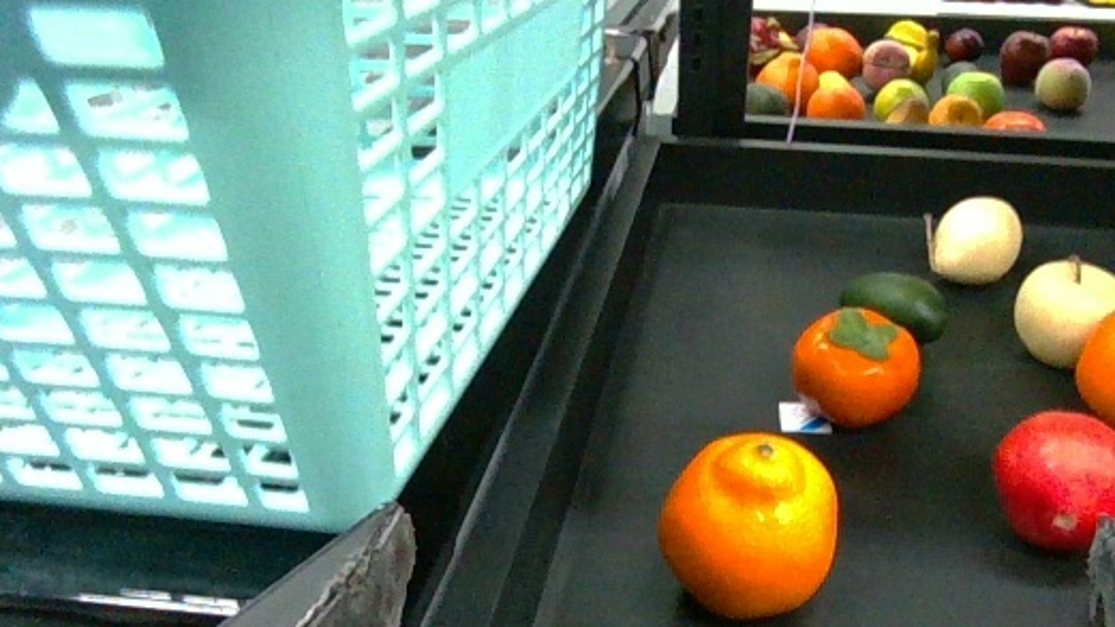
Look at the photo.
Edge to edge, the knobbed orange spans 98 millimeters.
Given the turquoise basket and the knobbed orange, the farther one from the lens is the knobbed orange.
